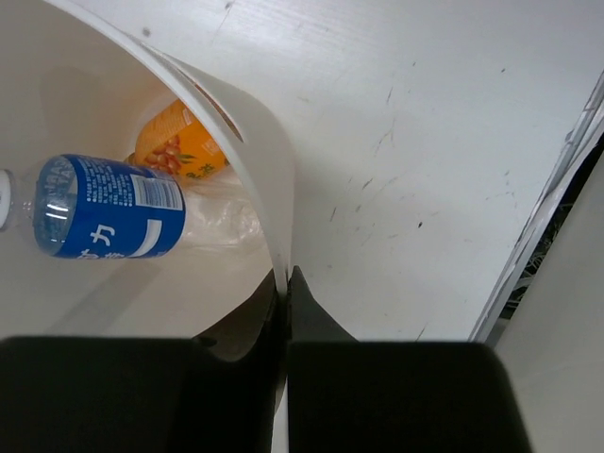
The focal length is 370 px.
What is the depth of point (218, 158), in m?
0.250
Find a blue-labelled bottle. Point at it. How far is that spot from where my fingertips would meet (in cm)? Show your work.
Where the fingertips would meet: pixel (286, 273), depth ≈ 14.9 cm
Blue-labelled bottle: pixel (85, 208), depth ≈ 16.5 cm
Forward = object depth - fingertip depth = 16.5 - 14.9 = 1.6 cm
Right of the fingertips ≈ -9.1 cm
Down from the fingertips ≈ -2.7 cm
Distance = √(forward² + right² + down²) = √(1.6² + (-9.1)² + (-2.7)²) = 9.6 cm
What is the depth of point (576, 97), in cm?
32.4
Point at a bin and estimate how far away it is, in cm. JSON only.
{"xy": [82, 84], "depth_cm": 19.4}
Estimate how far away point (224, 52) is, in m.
0.316
